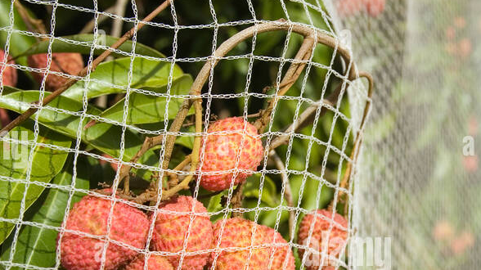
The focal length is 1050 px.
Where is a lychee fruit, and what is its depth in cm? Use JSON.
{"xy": [101, 235], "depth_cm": 36.7}
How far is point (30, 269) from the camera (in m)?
0.383
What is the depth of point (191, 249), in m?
0.383
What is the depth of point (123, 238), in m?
0.371
